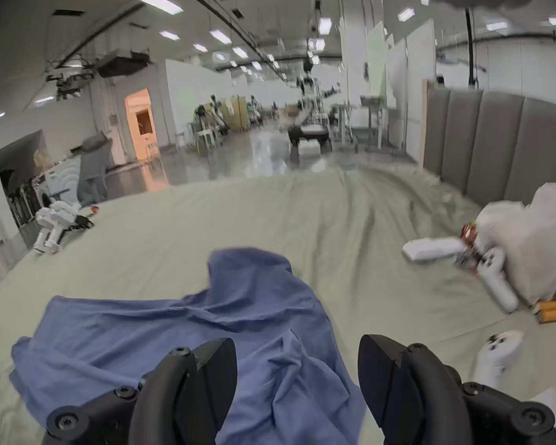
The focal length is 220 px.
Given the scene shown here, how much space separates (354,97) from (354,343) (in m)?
5.717

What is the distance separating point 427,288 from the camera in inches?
11.73

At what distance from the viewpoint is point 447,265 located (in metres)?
0.328

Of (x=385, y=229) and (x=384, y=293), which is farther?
(x=385, y=229)

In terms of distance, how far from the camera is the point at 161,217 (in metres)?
0.687

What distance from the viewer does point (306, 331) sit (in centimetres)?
27.4

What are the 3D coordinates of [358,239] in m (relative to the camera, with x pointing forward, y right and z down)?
(0.440, 0.166, 0.034)

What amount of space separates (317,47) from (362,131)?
3.501 metres

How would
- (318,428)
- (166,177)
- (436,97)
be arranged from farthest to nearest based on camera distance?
1. (166,177)
2. (436,97)
3. (318,428)

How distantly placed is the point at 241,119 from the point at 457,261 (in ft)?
23.293

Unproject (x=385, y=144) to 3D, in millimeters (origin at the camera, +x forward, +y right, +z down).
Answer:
(3479, 1847, -1419)

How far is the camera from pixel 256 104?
20.622ft

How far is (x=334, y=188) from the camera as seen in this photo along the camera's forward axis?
698 millimetres

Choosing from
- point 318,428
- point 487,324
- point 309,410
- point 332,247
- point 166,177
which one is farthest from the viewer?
point 166,177

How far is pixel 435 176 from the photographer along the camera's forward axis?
0.683m

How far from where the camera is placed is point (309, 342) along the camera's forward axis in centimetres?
26.0

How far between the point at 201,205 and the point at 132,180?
4519 millimetres

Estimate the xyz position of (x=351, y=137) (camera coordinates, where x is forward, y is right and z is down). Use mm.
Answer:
(3795, 1323, -1604)

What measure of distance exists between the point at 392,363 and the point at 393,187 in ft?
2.239

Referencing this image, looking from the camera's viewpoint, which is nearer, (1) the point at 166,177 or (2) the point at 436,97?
(2) the point at 436,97

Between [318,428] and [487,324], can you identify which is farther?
[487,324]

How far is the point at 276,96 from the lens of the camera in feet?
20.184

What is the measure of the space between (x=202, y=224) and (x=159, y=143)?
7.122 metres
